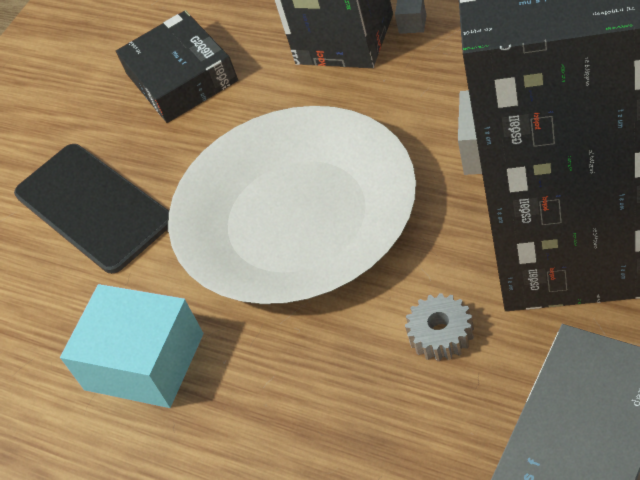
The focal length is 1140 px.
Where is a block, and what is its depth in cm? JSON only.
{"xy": [133, 345], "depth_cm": 77.3}
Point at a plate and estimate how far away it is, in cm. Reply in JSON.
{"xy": [291, 204], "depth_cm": 87.4}
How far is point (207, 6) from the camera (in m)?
1.05
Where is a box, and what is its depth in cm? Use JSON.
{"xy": [177, 66], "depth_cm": 96.2}
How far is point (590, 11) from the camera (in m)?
0.59
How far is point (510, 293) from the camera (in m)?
0.76
